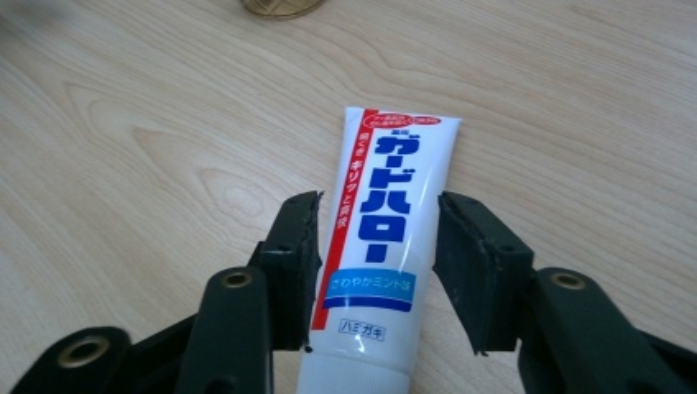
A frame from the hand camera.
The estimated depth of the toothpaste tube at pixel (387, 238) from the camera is 141 mm.
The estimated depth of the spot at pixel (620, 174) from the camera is 175 mm.
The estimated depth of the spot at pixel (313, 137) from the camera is 199 mm.
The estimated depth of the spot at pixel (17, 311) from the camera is 167 mm.
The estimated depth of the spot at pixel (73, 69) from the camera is 239 mm.
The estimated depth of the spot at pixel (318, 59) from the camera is 226 mm.
